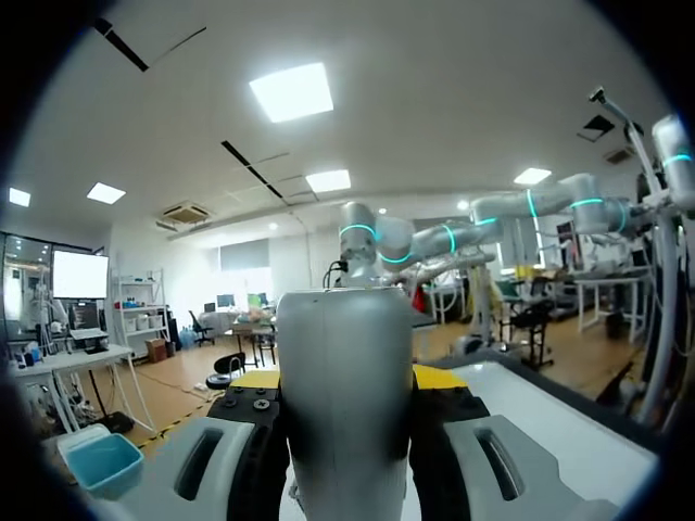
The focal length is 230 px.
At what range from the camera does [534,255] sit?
12.332 ft

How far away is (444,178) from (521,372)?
3576 mm

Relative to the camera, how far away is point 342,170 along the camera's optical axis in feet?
9.81

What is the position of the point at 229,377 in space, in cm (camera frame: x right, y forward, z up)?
(-96.2, 146.7, -85.0)

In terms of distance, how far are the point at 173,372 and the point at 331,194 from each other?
388.2 centimetres

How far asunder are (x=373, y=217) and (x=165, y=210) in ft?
13.19

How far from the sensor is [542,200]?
0.50 m

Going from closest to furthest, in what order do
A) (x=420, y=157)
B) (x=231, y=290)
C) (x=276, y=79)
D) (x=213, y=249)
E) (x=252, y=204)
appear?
(x=276, y=79)
(x=420, y=157)
(x=252, y=204)
(x=231, y=290)
(x=213, y=249)

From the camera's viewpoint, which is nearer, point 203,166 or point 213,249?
point 203,166

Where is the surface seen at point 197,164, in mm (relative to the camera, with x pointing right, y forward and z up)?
(-1844, 2059, 1234)

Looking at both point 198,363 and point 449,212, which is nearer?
point 198,363

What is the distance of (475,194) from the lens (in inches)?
154.20

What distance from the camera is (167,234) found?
3.85 meters

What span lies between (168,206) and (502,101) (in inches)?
187.10

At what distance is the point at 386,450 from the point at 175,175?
10.690ft

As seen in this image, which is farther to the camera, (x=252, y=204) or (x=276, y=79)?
(x=252, y=204)

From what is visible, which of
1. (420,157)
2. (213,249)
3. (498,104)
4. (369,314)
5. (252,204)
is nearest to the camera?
(369,314)

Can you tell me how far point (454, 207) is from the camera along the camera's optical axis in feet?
15.10

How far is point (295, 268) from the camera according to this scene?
482.4 centimetres

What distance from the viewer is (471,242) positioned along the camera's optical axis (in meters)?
0.67

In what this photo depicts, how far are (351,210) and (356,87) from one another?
1593 mm

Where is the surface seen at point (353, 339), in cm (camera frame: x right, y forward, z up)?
(0.0, 7.1, -2.3)

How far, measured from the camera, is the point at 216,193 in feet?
9.55
